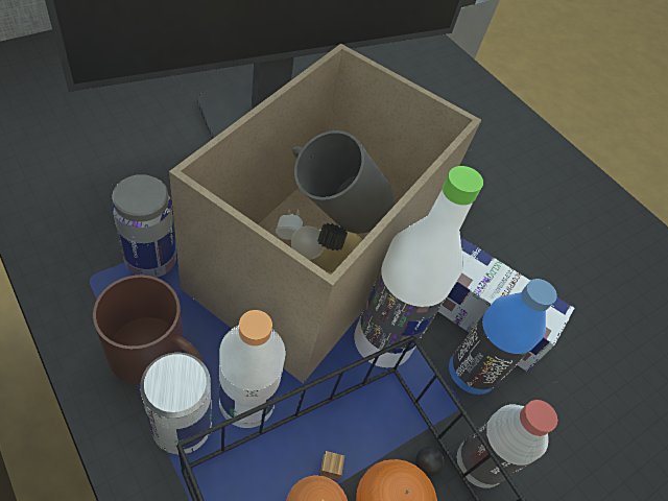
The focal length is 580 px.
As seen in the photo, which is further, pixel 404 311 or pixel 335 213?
pixel 335 213

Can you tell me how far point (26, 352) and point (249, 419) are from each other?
1159 mm

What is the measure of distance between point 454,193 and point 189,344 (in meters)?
0.314

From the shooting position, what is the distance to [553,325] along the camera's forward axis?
706mm

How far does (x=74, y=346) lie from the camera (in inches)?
26.20

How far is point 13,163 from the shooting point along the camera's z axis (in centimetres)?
80.8

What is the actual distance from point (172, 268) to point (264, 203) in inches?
6.01

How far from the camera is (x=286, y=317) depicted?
606 mm

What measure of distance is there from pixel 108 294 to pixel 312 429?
275 mm

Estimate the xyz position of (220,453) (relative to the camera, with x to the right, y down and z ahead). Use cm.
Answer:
(-12.3, 22.1, 61.9)

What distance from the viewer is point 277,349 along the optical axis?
0.548m

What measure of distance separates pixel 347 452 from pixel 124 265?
0.367m

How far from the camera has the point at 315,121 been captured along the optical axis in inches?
30.64

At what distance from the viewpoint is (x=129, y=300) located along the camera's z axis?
0.655m

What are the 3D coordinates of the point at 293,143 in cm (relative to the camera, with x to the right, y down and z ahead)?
(-5.3, -14.1, 75.8)

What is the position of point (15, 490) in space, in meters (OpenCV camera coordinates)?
(-0.753, 0.567, 1.312)

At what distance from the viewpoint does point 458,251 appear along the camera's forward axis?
1.848 feet

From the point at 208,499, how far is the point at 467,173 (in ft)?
1.370

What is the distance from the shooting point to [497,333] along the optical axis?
618 mm
